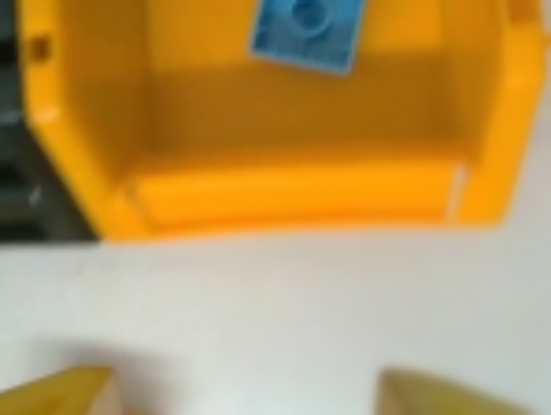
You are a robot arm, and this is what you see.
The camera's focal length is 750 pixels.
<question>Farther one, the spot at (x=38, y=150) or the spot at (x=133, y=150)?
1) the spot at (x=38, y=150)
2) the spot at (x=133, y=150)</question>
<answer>2)</answer>
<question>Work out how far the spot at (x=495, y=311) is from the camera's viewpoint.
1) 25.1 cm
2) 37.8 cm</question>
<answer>1)</answer>
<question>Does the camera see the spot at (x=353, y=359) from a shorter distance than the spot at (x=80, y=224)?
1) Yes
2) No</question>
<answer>2)</answer>
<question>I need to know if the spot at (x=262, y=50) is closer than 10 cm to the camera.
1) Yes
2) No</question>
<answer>2)</answer>
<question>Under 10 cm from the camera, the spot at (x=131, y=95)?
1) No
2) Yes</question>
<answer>1)</answer>
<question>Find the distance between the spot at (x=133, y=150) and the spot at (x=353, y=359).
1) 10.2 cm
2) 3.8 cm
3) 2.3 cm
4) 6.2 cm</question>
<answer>1)</answer>
